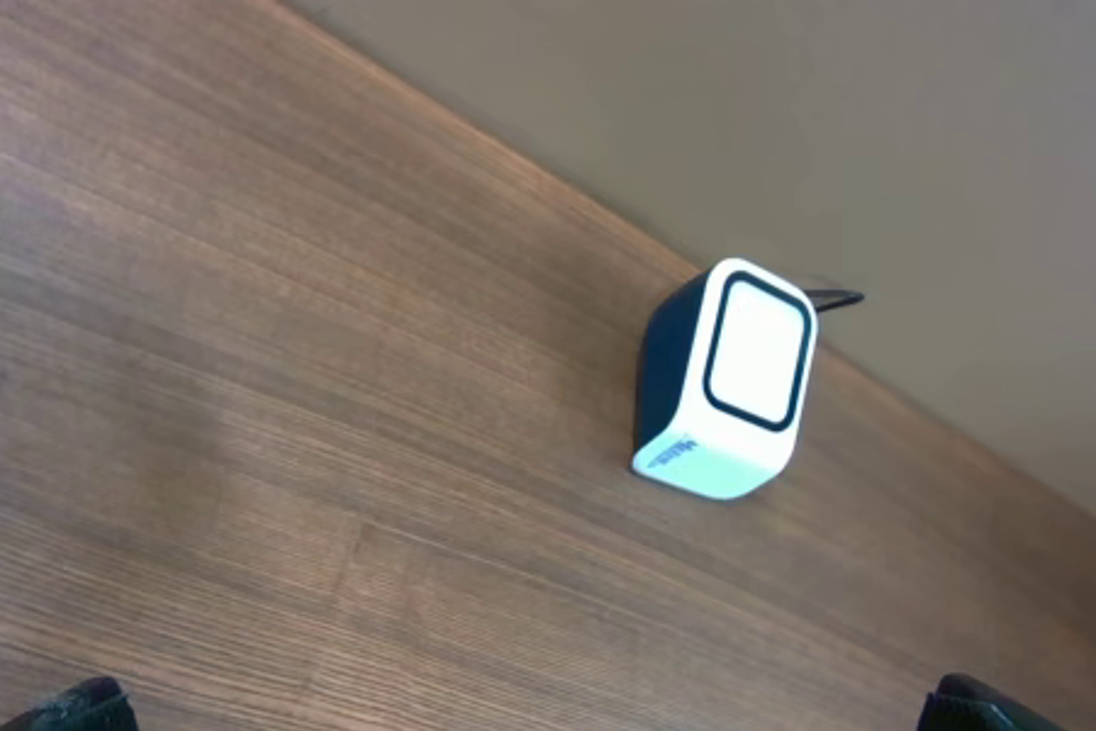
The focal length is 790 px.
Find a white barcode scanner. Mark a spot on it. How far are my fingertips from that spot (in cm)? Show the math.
Where the fingertips would meet: pixel (524, 720), depth ≈ 9.5 cm
White barcode scanner: pixel (734, 327), depth ≈ 45.6 cm
Ahead = object depth - fingertip depth = 45.6 - 9.5 = 36.1 cm
Right of the fingertips ≈ 11.8 cm
Down from the fingertips ≈ -9.9 cm
Total distance = sqrt(ahead^2 + right^2 + down^2) = sqrt(36.1^2 + 11.8^2 + (-9.9)^2) = 39.2 cm
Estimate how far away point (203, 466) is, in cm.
35.7
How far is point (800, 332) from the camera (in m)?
0.479
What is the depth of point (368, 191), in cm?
45.7
